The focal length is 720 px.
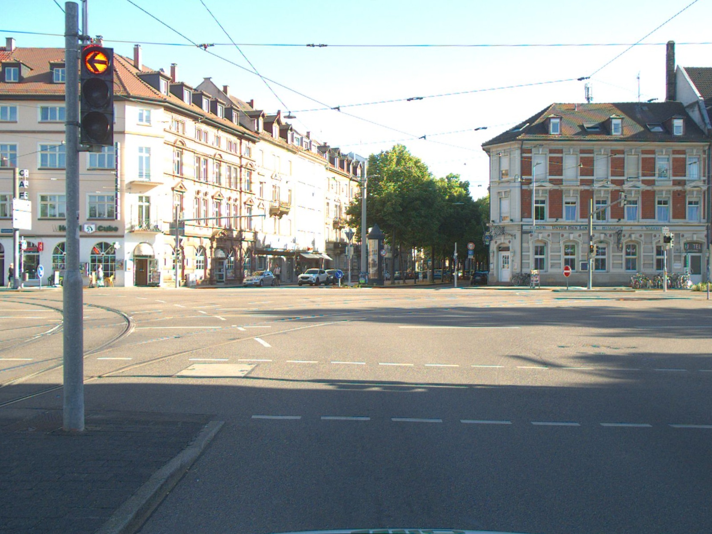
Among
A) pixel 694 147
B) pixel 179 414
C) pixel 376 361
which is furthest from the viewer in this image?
pixel 694 147

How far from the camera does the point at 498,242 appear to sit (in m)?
59.1

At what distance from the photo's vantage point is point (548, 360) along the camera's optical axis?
37.6ft

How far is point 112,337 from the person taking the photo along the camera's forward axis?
13870 mm

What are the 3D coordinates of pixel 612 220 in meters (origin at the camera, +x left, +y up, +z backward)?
(-20.72, 3.60, -57.55)

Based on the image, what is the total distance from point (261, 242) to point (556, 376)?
228 ft

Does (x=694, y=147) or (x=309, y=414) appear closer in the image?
(x=309, y=414)

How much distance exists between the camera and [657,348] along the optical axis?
1314 centimetres

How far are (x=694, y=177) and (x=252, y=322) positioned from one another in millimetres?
50959

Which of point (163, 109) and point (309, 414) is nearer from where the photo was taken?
point (309, 414)

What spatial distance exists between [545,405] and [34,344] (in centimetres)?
925

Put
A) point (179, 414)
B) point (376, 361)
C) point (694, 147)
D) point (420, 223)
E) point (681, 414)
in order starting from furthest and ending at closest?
point (420, 223) → point (694, 147) → point (376, 361) → point (681, 414) → point (179, 414)

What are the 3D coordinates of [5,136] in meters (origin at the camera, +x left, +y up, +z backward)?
(27.83, 9.84, -57.51)

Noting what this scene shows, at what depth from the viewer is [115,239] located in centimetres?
5753

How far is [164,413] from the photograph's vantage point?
22.9 ft

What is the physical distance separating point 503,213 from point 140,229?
29463mm

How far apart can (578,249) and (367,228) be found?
864 inches

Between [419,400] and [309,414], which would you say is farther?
[419,400]

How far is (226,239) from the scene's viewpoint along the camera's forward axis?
69845 mm

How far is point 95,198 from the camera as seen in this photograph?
57.9 metres

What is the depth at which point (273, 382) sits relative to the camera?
29.2 feet

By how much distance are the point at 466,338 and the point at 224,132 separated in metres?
59.2

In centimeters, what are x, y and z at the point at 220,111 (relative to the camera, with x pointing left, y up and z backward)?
(1359, 1488, -7217)
